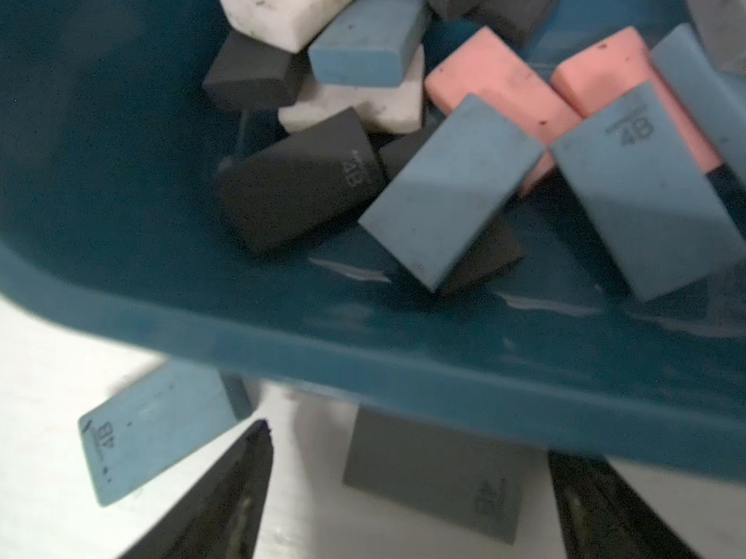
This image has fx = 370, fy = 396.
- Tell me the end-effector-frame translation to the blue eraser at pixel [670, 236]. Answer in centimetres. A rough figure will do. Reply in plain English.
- In the end effector's own frame, reaching the blue eraser at pixel [670, 236] takes a move of 6 cm to the right, 5 cm up and 1 cm forward.
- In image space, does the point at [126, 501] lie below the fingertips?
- Yes.
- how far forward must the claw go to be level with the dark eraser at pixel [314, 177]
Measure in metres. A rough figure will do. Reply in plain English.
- Along the tool axis, the dark eraser at pixel [314, 177] sits beyond the tool tip by 0.03 m.
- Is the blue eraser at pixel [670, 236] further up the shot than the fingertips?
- Yes.
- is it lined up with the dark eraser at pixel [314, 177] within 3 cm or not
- No.
